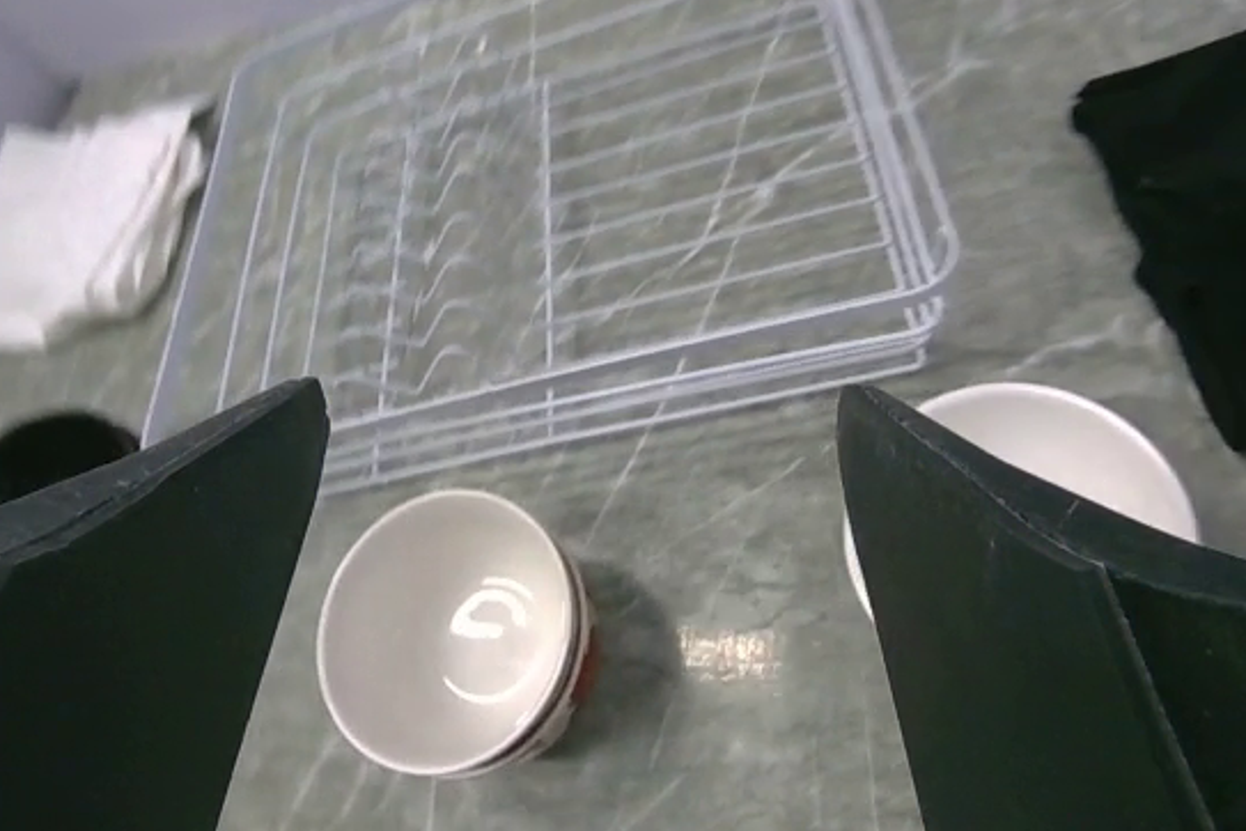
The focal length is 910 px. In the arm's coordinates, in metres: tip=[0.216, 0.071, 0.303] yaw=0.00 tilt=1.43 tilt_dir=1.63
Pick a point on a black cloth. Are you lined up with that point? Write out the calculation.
Black cloth: pixel (1203, 136)
Spot straight below the gripper: (864, 675)
Error right in the picture ≈ 0.194 m
Error up in the picture ≈ 0.227 m
Picture right, in the arm's axes = (cos(yaw), sin(yaw)) = (cos(0.00), sin(0.00)) = (1.000, 0.000)
Picture up, in the arm's axes = (-sin(yaw), cos(yaw)) = (0.000, 1.000)
Move = error right × picture right + error up × picture up = 0.194 × (1.000, 0.000) + 0.227 × (0.000, 1.000) = (0.194, 0.227) m
Target = tip + move = (0.216, 0.071) + (0.194, 0.227) = (0.410, 0.298) m
Length of the move = √(0.194² + 0.227²) = 0.299 m
Lined up (within 0.02 m)? 0.299 ≥ 0.02, so no
